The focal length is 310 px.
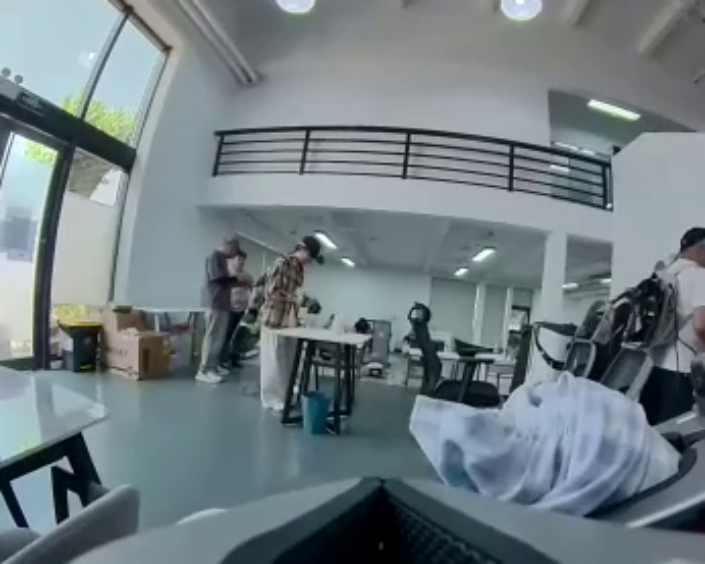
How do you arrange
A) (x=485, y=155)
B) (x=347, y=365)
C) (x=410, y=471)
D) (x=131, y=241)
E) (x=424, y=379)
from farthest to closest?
1. (x=485, y=155)
2. (x=131, y=241)
3. (x=347, y=365)
4. (x=424, y=379)
5. (x=410, y=471)

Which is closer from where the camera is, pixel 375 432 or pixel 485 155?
pixel 375 432

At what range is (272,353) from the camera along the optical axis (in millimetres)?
2510

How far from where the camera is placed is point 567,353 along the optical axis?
258.5 centimetres

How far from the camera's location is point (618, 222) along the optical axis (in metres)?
3.297

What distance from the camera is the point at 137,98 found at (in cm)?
343.9

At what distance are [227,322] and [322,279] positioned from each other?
4.182 metres

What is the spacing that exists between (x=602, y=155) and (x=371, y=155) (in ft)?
15.487

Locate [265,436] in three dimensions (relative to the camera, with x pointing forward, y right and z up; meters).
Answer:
(1.924, -0.617, -1.054)

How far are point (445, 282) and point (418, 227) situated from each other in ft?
8.630

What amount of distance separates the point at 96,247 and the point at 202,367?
76.82 inches

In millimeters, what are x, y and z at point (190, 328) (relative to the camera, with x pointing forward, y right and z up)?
(3871, -2177, -577)

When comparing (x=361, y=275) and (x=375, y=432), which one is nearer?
(x=375, y=432)

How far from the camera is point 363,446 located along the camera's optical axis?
1.911 metres

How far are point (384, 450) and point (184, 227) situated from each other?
4.052 meters

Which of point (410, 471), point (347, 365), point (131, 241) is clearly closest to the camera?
point (410, 471)

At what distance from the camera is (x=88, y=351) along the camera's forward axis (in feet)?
8.903

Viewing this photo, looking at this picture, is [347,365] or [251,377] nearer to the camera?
[347,365]

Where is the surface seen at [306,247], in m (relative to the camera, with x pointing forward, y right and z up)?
(2.677, -0.395, 0.303)

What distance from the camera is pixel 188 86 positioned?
391.4 cm

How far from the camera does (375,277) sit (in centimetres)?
716.9

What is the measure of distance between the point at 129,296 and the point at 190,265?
115.9 cm

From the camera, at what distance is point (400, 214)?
403.9 centimetres
